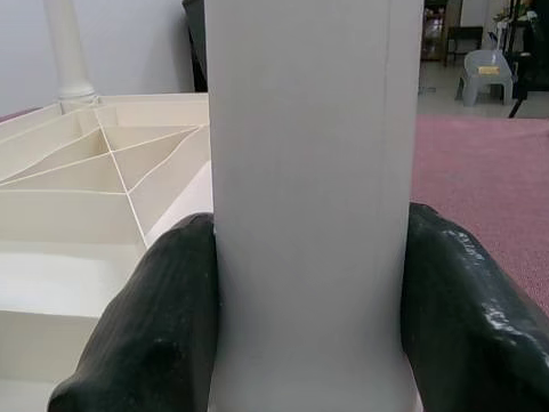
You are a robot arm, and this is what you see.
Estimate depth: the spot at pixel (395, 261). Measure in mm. about 79 mm
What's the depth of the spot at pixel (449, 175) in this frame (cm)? about 36.2 cm
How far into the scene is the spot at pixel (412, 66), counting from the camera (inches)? about 2.8 in
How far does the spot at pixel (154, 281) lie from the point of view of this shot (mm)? about 68 mm
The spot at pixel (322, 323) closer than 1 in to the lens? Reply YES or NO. NO
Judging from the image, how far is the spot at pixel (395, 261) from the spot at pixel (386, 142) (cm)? about 2.1 cm
